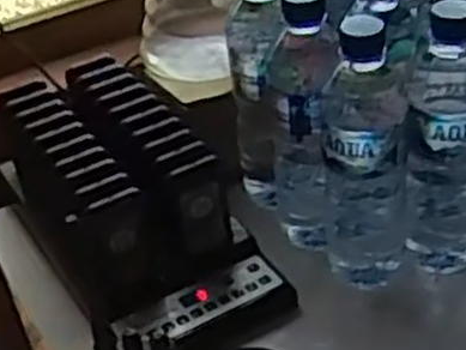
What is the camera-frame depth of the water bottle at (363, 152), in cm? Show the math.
Opposite edges: (363, 14), (363, 289)
Actual span across the view ~ 20.9 cm
Span in the image = 289 - 14 = 275 px
Focal length ~ 930 px
Depth = focal length * actual span / span in the image = 930 * 20.9 / 275 = 70.7 cm
